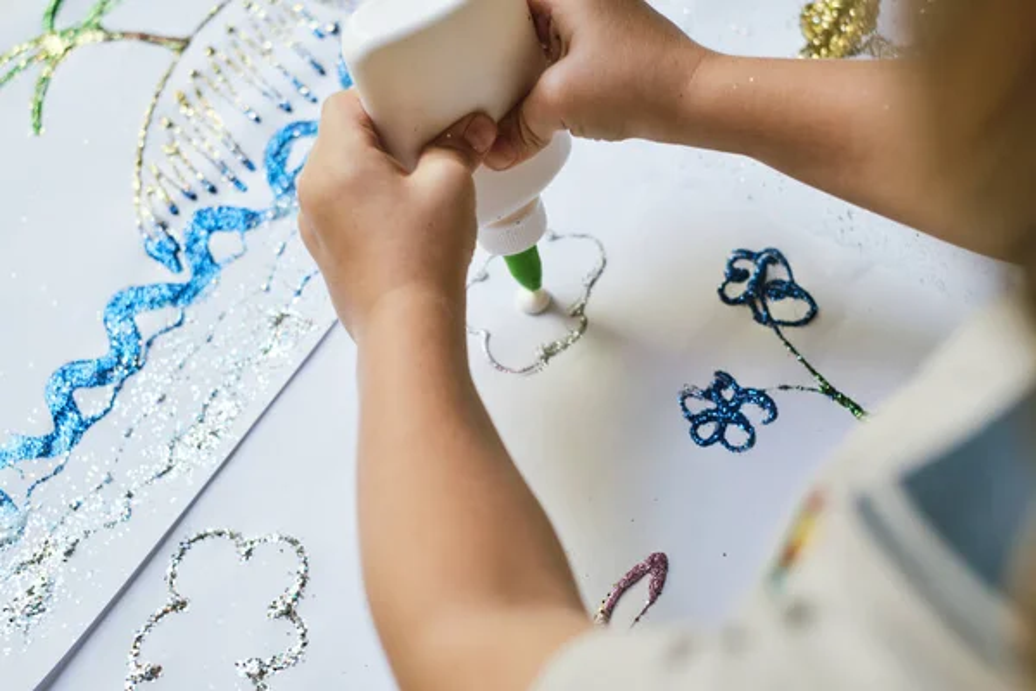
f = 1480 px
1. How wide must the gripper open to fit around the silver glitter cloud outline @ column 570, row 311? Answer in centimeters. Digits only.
5.8
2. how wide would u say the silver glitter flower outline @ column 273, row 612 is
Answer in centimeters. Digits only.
6.1
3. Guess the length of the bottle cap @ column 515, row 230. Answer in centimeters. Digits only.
2.4
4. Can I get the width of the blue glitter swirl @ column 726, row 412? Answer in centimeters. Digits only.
3.0
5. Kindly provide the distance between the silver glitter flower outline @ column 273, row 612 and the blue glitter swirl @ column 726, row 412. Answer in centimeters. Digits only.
16.1
